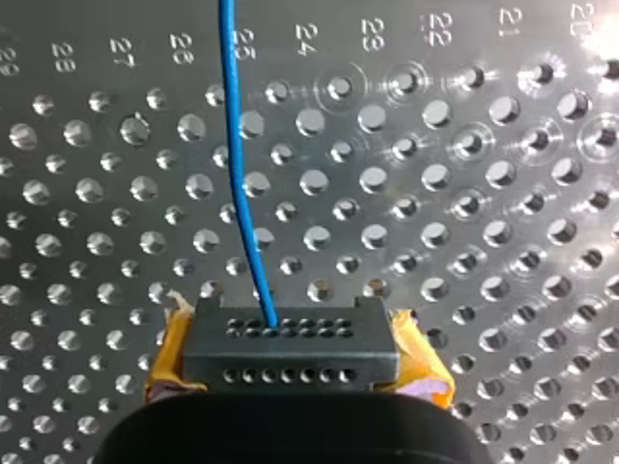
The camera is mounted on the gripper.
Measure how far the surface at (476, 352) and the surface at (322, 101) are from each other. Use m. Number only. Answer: 0.106
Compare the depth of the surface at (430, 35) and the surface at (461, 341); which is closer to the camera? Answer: surface at (430, 35)
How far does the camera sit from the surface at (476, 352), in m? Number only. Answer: 0.214
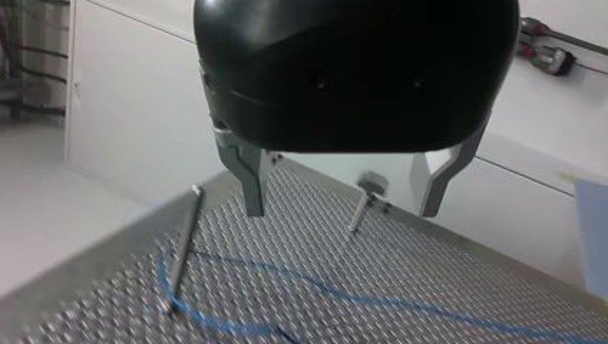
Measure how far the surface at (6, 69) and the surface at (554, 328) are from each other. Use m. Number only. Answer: 2.194
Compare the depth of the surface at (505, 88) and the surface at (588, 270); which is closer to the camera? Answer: surface at (588, 270)
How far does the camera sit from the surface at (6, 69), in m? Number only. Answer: 1.879
